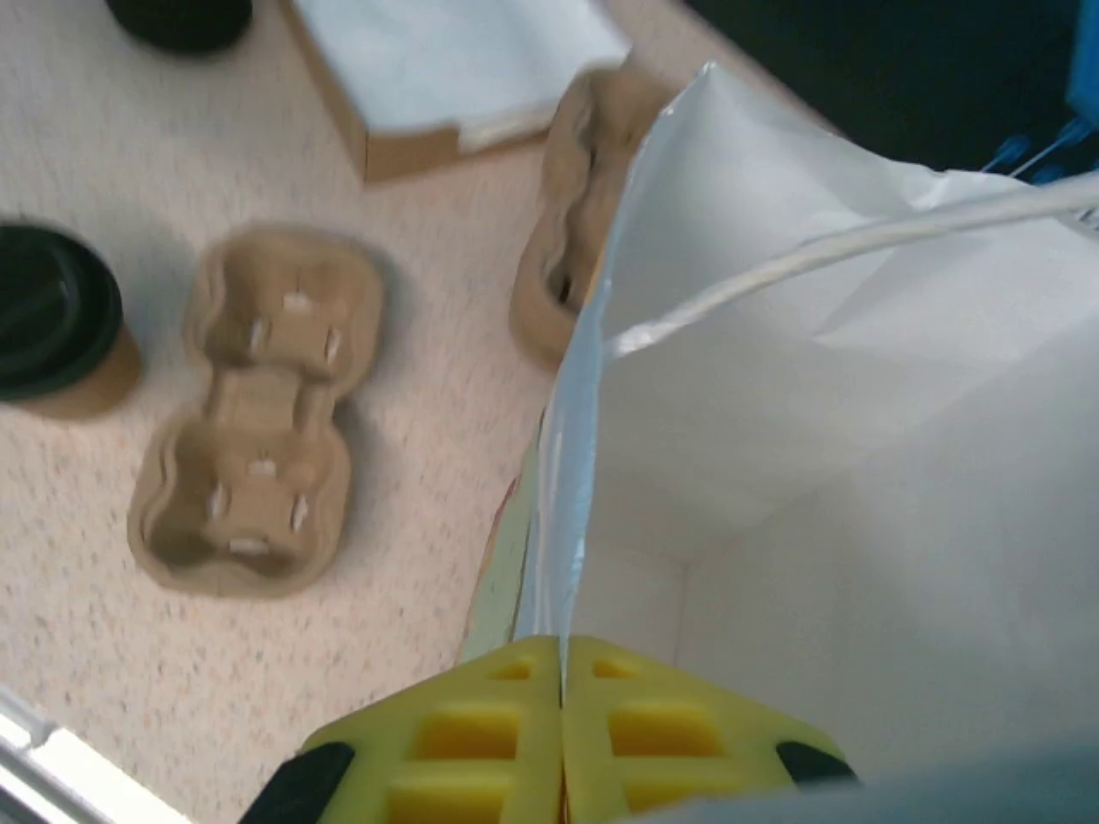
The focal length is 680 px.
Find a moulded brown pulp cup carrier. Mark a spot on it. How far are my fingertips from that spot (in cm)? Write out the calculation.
Where the fingertips would meet: at (562, 668), depth: about 9.3 cm
Moulded brown pulp cup carrier: at (237, 502), depth: about 38.7 cm
Forward = object depth - fingertip depth = 38.7 - 9.3 = 29.4 cm
Right of the fingertips: about -18.3 cm
Down from the fingertips: about 1.4 cm
Straight-line distance = sqrt(forward^2 + right^2 + down^2) = sqrt(29.4^2 + (-18.3)^2 + 1.4^2) = 34.7 cm
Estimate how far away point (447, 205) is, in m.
0.485
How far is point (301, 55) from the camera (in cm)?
48.8
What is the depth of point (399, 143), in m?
0.438
